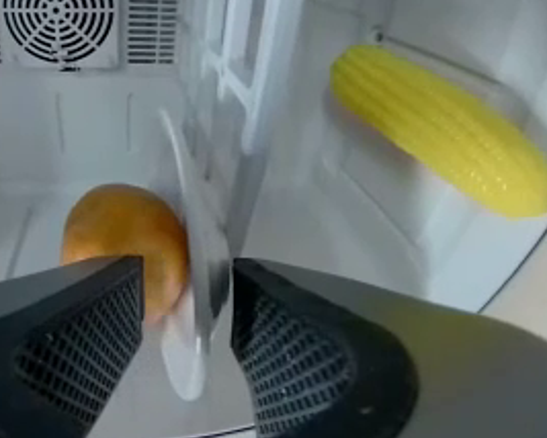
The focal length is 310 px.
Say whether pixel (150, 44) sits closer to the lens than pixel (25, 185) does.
Yes
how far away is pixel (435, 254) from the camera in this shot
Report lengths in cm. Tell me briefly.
22.8 cm from the camera.
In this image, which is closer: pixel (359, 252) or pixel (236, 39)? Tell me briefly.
Pixel (236, 39), it seems.
